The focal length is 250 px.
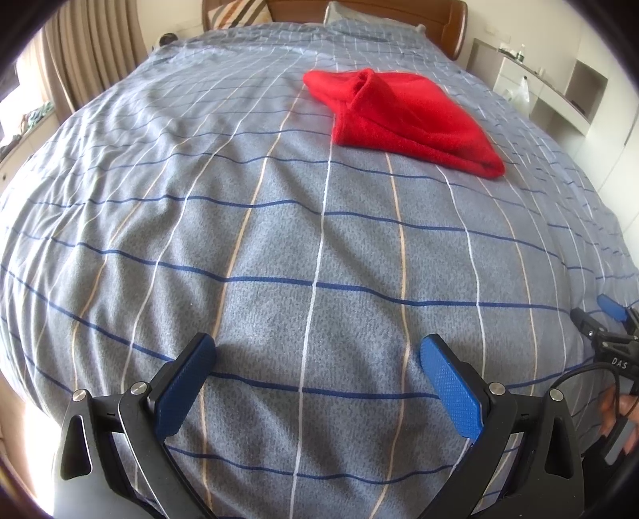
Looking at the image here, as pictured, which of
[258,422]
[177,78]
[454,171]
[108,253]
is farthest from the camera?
[177,78]

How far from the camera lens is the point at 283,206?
151 millimetres

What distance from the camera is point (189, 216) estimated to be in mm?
145

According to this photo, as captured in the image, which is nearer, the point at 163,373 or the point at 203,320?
the point at 163,373

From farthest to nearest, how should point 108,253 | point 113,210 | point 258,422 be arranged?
1. point 113,210
2. point 108,253
3. point 258,422

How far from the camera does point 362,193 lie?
16.2 centimetres

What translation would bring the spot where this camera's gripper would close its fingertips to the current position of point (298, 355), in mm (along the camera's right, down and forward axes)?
(-8, 6, -25)

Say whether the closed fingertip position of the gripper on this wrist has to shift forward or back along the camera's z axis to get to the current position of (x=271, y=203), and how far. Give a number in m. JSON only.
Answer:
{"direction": "forward", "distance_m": 0.022}

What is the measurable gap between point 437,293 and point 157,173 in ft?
0.75

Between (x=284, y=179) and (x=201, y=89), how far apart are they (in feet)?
0.99

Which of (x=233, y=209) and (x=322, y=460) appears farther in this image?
(x=233, y=209)

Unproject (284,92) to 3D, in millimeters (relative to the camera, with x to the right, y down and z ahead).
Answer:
(-42, -233, 274)

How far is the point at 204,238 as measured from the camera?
13.6cm

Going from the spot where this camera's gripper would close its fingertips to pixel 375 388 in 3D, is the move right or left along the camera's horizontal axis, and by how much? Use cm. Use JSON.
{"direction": "right", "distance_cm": 2.7}

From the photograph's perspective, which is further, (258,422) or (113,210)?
(113,210)

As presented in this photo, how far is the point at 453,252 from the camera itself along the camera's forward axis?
0.453 ft

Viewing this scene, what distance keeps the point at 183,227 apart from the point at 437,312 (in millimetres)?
158

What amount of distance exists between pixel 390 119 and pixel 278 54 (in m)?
0.58

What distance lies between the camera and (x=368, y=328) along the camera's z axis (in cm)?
11.3

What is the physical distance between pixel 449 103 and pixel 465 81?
0.66 meters

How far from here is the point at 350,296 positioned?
12.0cm

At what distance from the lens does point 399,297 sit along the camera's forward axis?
0.12m

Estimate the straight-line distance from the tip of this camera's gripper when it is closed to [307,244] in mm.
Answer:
46

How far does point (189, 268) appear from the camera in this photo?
0.410 ft

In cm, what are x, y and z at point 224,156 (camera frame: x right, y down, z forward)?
(-7.6, -8.9, 18.2)

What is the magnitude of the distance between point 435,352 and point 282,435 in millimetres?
77

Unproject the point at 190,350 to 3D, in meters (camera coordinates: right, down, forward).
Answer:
(-0.050, 0.035, 0.084)
